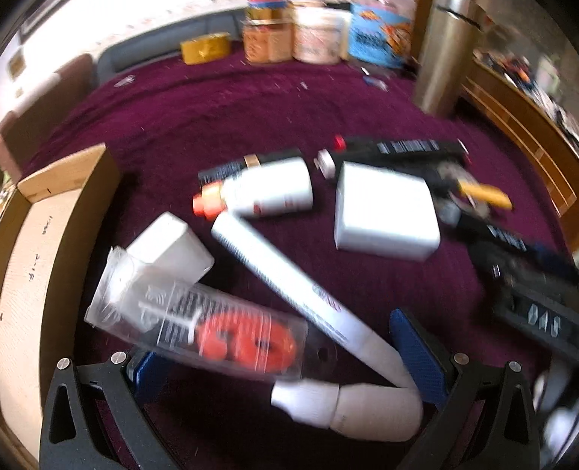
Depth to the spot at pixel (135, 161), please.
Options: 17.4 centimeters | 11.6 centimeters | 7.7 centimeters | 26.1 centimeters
17.4 centimeters
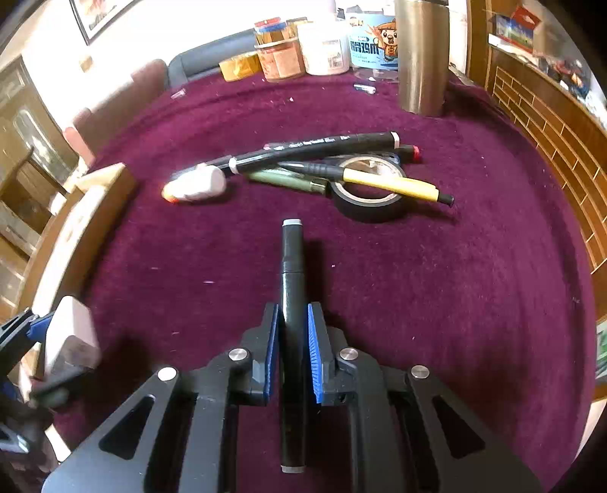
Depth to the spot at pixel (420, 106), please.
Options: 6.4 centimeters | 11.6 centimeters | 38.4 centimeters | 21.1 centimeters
21.1 centimeters
